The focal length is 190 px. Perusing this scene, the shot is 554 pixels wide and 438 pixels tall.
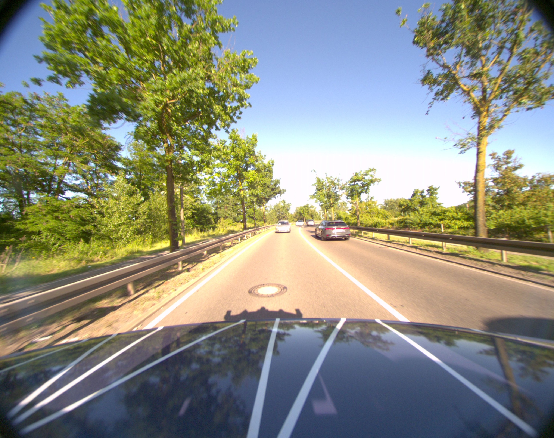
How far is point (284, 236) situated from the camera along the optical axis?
1863 cm

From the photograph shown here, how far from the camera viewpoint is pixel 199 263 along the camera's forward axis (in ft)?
25.0

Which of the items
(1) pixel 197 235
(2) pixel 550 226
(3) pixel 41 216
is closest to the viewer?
(2) pixel 550 226

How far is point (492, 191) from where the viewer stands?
1198cm

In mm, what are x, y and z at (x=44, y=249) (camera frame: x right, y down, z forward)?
(-11688, 1400, 9751)

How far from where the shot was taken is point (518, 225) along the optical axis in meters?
8.40

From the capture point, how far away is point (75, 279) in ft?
20.6

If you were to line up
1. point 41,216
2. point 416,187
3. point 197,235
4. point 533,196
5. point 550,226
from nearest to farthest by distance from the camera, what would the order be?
point 550,226, point 533,196, point 41,216, point 197,235, point 416,187

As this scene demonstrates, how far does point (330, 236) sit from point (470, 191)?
919 centimetres

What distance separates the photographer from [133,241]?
12438 mm

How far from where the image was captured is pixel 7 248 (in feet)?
38.7

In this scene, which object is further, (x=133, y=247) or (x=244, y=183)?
(x=244, y=183)

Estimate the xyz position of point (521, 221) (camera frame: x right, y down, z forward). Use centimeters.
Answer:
(1039, 2, 830)

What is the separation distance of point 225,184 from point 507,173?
1814cm

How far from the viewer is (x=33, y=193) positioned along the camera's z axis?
44.8 feet

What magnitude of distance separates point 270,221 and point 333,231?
53.2 m

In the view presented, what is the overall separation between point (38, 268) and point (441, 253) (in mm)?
15510

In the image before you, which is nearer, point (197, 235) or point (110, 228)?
point (110, 228)

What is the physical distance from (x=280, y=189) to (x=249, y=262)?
2665 centimetres

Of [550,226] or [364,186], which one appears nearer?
[550,226]

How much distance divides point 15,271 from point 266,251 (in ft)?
29.1

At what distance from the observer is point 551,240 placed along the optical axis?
277 inches

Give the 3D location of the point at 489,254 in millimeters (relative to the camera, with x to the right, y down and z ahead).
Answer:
(7019, 1107, 6444)
